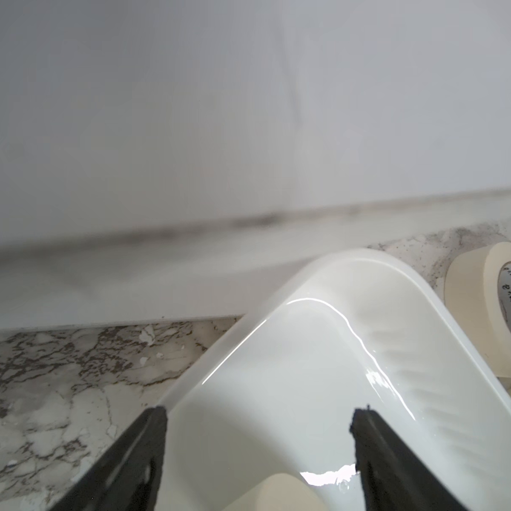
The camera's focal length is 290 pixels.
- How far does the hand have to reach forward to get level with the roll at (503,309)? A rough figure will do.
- 15 centimeters
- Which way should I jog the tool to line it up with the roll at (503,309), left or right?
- right
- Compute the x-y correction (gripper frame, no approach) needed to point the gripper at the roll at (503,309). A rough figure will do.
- right 23 centimeters, down 7 centimeters
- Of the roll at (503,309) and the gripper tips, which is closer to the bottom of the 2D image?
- the gripper tips
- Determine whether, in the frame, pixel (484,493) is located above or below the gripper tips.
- below
